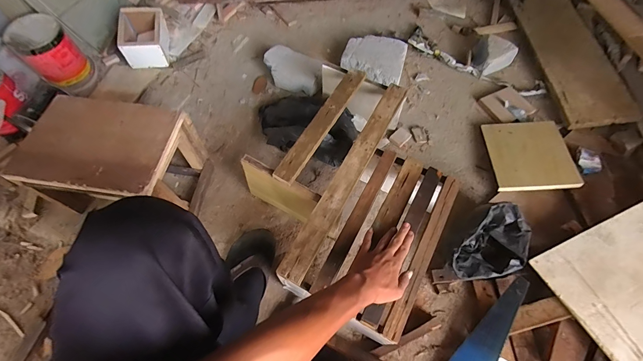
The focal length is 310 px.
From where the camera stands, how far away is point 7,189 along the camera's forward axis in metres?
0.833

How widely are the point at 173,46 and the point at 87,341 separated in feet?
3.657

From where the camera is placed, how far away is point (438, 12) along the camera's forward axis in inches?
47.39

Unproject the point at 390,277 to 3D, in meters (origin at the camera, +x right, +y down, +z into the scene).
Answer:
(0.116, 0.165, 0.527)

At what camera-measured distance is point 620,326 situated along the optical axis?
2.022ft

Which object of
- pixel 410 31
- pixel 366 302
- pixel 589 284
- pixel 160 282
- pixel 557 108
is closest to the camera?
pixel 160 282

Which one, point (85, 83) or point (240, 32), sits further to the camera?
point (240, 32)

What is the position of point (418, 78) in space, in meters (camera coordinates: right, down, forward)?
(0.324, -0.342, 1.040)

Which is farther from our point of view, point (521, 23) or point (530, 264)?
point (521, 23)

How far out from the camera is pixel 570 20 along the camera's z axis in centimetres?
108.4

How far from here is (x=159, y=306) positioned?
28.9 centimetres

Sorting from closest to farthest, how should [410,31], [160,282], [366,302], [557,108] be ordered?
[160,282], [366,302], [557,108], [410,31]

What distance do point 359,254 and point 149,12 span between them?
41.71 inches

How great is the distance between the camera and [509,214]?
74.6 centimetres

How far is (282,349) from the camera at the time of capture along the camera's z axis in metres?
0.328

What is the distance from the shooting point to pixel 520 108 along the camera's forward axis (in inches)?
37.18

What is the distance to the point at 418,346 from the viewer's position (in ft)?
2.229

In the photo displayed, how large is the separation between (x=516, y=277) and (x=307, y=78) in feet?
2.539

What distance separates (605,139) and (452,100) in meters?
0.444

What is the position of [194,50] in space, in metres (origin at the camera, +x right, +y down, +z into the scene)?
(-0.452, -0.465, 1.113)

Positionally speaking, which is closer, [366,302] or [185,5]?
[366,302]

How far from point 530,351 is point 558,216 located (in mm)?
321

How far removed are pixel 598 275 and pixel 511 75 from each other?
67.2 centimetres
